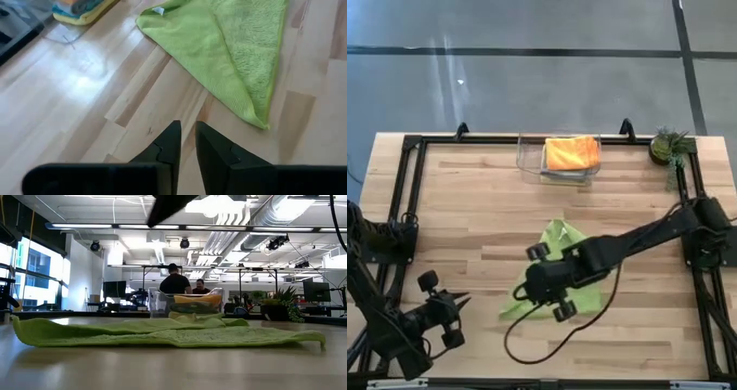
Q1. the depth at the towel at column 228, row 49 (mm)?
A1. 299 mm

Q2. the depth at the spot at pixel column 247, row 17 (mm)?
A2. 331 mm

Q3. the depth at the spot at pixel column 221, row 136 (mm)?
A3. 82 mm

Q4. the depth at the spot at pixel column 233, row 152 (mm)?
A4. 66 mm

